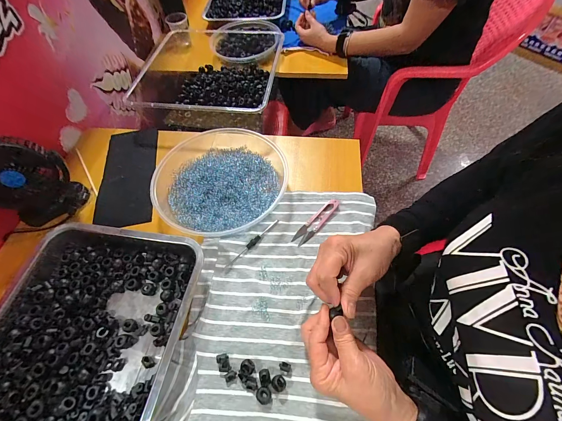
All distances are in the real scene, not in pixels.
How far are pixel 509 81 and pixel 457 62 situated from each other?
108.6 cm

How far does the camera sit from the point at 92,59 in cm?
61.5

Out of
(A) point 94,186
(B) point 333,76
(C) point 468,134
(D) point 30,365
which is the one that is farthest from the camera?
(C) point 468,134

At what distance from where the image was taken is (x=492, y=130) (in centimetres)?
130.6

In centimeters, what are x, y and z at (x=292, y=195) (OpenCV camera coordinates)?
(2.1, -2.7, 47.0)

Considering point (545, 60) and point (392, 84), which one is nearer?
point (392, 84)

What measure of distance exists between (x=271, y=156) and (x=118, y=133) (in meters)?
0.347

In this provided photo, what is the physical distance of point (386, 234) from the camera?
1.103 ft

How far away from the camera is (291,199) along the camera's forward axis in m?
0.468

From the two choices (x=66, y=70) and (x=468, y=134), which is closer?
(x=66, y=70)

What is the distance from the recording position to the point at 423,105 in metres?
0.898

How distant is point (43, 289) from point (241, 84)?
55.7 cm

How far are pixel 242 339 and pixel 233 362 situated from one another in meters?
0.029

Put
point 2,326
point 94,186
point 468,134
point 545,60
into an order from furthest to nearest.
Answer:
1. point 545,60
2. point 468,134
3. point 94,186
4. point 2,326

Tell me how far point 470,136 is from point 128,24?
1443mm

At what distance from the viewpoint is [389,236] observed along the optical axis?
333mm

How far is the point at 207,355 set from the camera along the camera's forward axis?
34.5cm

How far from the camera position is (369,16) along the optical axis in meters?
1.054

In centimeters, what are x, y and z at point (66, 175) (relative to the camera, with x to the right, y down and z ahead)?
(-36.0, -5.8, 45.0)

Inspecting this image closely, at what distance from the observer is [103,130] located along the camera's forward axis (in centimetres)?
58.3

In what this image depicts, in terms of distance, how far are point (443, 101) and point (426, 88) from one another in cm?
11.7

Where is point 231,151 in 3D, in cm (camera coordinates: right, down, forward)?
(-9.8, -11.7, 52.8)

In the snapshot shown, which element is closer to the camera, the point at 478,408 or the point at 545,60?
the point at 478,408
